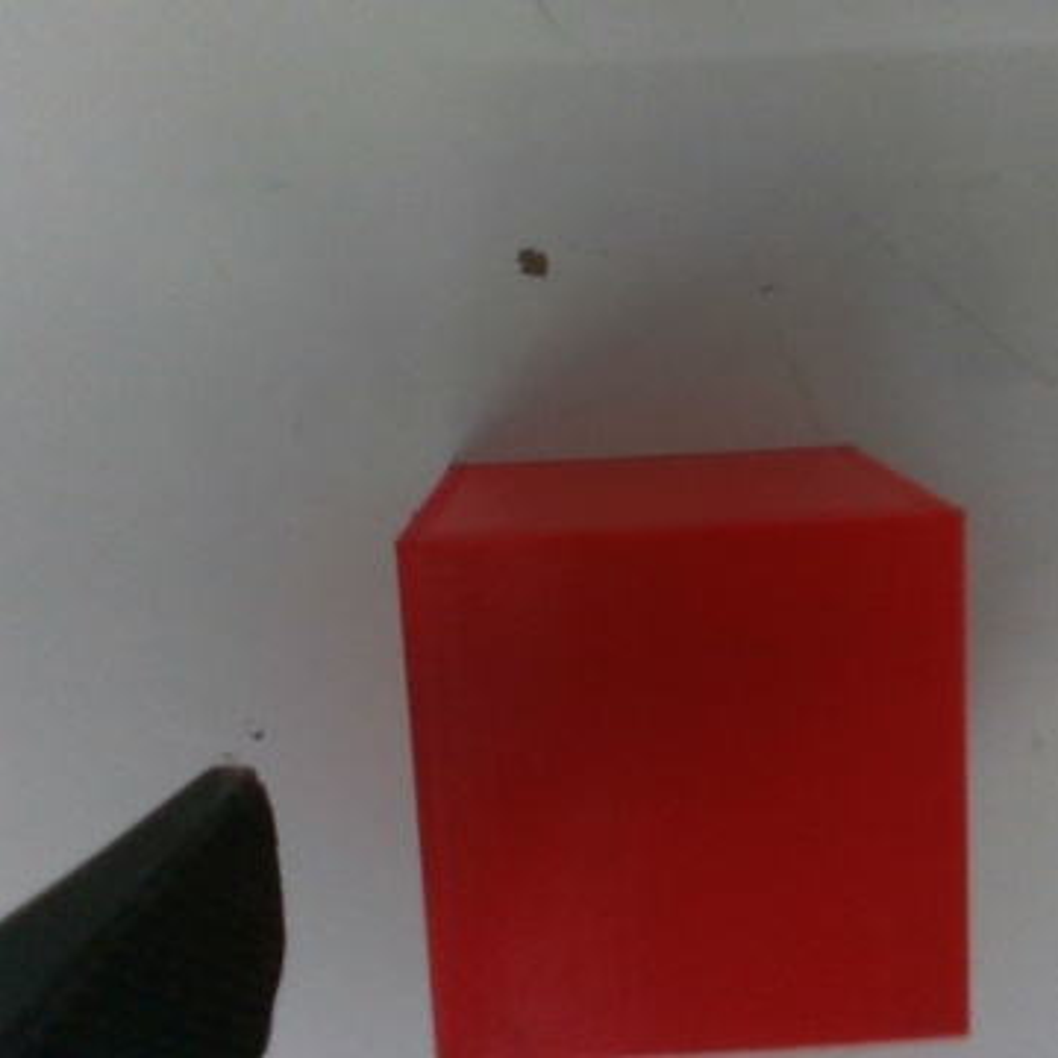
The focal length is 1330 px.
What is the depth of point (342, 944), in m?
0.175
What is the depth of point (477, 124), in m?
0.155
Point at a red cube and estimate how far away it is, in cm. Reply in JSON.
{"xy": [689, 630], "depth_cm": 11.5}
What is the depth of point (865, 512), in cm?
12.0
